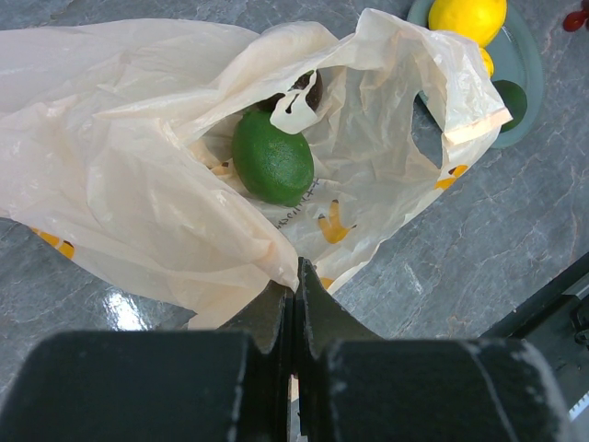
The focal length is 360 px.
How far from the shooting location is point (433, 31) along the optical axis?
22.3 centimetres

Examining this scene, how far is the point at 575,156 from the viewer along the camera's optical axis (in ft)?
1.69

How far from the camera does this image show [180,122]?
0.17 m

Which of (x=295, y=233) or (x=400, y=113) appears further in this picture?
(x=295, y=233)

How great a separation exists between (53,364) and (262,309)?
0.06 metres

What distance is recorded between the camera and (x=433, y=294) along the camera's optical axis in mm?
409

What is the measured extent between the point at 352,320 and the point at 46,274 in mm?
298

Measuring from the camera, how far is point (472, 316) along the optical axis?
1.394 ft

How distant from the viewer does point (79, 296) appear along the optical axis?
0.29 metres

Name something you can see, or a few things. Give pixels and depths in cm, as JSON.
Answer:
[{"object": "plastic bag", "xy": [139, 183], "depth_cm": 14.9}, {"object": "lime", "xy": [271, 156], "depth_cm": 29.0}]

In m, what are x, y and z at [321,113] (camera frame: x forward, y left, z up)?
(0.316, -0.019, 0.095)

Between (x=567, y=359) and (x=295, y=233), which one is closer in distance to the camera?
(x=295, y=233)

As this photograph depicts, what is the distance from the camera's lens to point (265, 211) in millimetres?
335

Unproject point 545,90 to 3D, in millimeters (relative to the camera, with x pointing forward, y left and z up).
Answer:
(508, -350, 187)

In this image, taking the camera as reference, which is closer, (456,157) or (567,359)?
(456,157)

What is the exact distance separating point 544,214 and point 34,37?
577 mm

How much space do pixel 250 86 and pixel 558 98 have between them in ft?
1.74

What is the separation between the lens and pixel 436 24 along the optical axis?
0.40 m
